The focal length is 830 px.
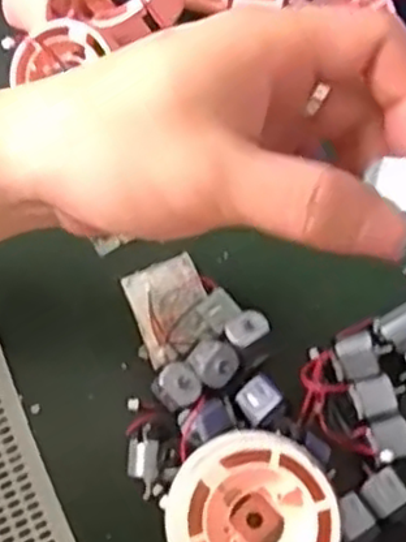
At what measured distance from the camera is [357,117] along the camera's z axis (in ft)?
0.876

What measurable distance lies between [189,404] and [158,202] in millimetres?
147

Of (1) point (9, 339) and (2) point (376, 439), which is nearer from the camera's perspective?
(2) point (376, 439)

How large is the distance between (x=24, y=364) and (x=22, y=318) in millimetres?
30

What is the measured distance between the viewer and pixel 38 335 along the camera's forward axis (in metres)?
0.515

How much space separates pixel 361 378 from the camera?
380mm

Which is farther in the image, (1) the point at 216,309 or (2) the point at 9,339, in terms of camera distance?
(2) the point at 9,339

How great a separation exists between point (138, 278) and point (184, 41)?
0.173 meters

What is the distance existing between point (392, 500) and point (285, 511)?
0.262 ft

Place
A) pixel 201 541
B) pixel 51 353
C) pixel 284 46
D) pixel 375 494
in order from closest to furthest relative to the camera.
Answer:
pixel 284 46 < pixel 201 541 < pixel 375 494 < pixel 51 353

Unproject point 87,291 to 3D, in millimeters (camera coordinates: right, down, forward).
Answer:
(-73, 13, 519)

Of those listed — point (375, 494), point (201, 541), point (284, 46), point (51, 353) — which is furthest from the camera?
point (51, 353)

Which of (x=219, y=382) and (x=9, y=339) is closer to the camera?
(x=219, y=382)

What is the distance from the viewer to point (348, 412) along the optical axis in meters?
0.379

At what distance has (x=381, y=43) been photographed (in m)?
0.249

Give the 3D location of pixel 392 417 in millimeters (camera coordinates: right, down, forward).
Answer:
(84, 65, 376)

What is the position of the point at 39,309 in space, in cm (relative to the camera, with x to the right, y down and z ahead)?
(-10.4, 2.4, 52.1)

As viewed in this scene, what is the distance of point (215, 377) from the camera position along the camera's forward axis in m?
0.368

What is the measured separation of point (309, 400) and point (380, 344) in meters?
0.041

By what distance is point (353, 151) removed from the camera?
27.3 cm

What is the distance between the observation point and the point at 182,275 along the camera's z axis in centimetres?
40.0

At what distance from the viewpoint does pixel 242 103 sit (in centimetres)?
24.0

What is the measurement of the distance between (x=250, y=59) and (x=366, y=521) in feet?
0.704
